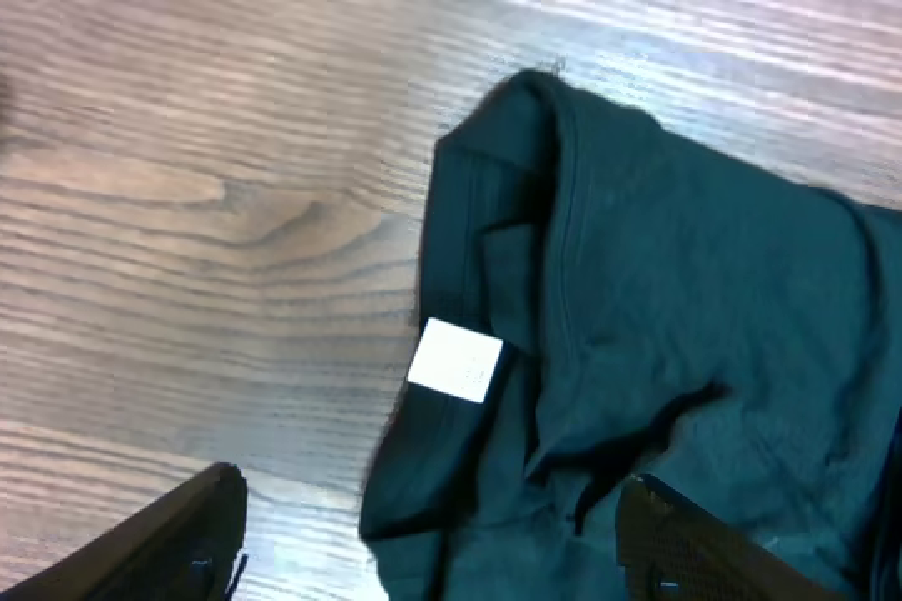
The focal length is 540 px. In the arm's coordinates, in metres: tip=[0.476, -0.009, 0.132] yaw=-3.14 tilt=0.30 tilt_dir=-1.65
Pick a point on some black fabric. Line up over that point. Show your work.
Black fabric: at (725, 309)
Spot straight below the gripper: (427, 341)
Offset right in the image ≈ 0.116 m
Offset up in the image ≈ 0.014 m
Image right, in the arm's axes = (cos(yaw), sin(yaw)) = (cos(-3.14), sin(-3.14)) = (-1.000, -0.002)
Image up, in the arm's axes = (-sin(yaw), cos(yaw)) = (0.002, -1.000)
Move = offset right · image right + offset up · image up = 0.116 · (-1.000, -0.002) + 0.014 · (0.002, -1.000) = (-0.116, -0.014) m
Target = tip + move = (0.476, -0.009) + (-0.116, -0.014) = (0.360, -0.023) m
Length of the move = √((-0.116)² + (-0.014)²) = 0.117 m
Already lined up (within 0.02 m)? 0.117 ≥ 0.02, so no
